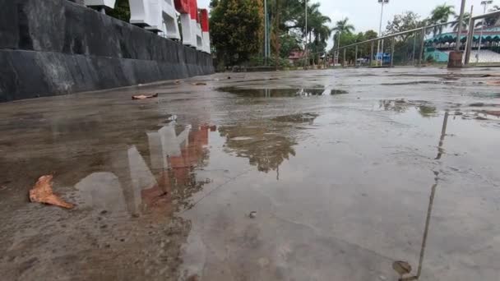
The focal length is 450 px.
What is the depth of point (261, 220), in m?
1.10
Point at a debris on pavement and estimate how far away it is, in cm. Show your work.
Position in the image: (47, 193)
Endpoints: (34, 184), (71, 208)
Apparent size = √((71 − 34)² + (208 − 184)²) = 44 px
Actual size ≈ 11.8 cm
Distance from the camera = focal length × actual size ÷ apparent size = 450 × 11.8 ÷ 44 = 120.7 cm
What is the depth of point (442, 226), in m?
1.08
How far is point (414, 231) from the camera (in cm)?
107.0
